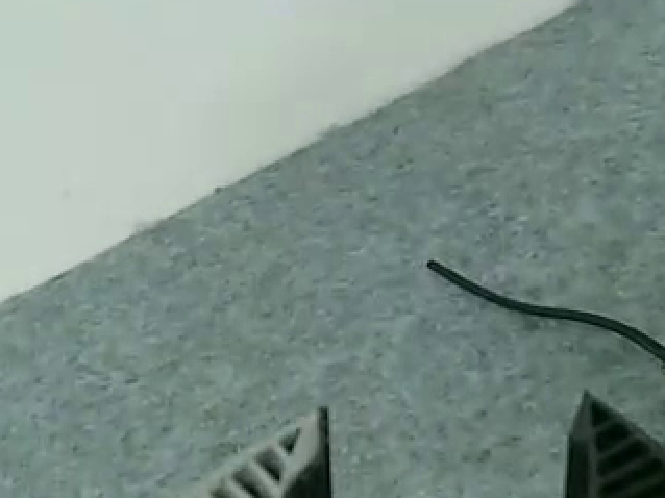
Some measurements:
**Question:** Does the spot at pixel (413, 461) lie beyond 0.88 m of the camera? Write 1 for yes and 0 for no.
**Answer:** 0

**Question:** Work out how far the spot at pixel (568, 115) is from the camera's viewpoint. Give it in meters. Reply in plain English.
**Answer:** Estimated at 0.512 m.

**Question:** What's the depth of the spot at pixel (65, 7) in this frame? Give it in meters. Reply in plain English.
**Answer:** It's about 0.461 m away.

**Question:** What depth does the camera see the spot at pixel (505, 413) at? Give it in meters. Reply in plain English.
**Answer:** Approximately 0.372 m.

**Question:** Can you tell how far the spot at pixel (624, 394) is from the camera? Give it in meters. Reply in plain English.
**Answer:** The camera is 0.363 m from the spot at pixel (624, 394).

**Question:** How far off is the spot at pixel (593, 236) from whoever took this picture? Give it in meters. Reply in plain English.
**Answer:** 0.435 m from the camera.

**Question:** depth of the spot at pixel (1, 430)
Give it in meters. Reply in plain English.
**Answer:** Its depth is about 0.446 m.

